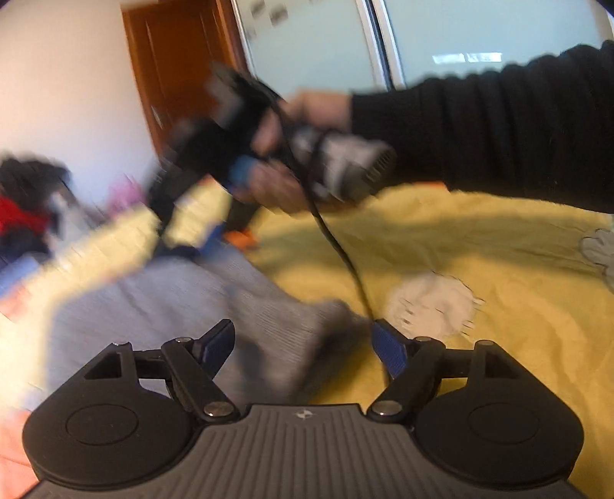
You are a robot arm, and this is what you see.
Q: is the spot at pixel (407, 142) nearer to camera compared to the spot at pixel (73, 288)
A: Yep
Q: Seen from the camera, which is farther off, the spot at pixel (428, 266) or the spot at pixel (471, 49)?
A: The spot at pixel (471, 49)
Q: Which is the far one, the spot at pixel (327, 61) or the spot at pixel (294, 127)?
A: The spot at pixel (327, 61)
